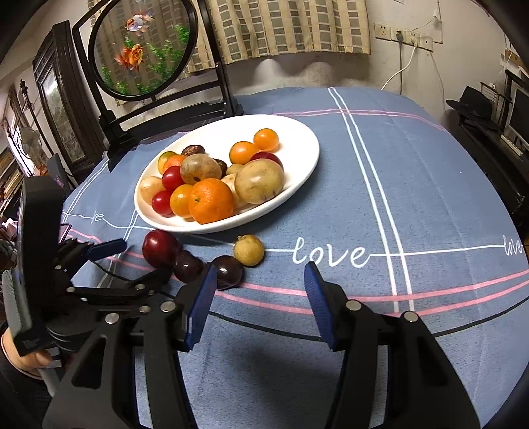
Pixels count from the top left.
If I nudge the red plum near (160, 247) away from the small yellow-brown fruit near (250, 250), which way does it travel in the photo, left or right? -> Left.
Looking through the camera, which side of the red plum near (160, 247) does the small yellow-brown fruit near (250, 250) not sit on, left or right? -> Left.
